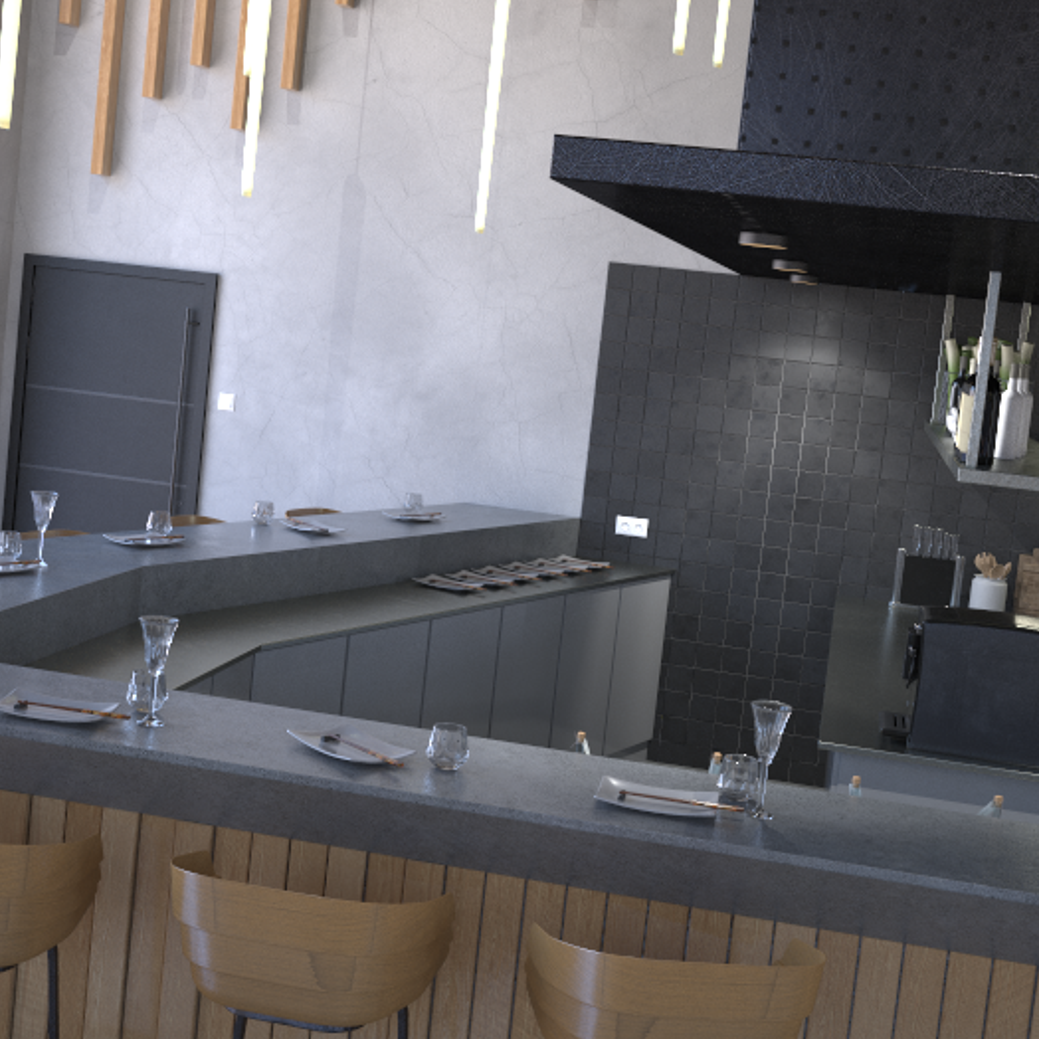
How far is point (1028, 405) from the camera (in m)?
5.771
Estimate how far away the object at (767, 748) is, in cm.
352.6
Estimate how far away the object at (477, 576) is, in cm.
715.0
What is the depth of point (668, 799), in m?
3.507
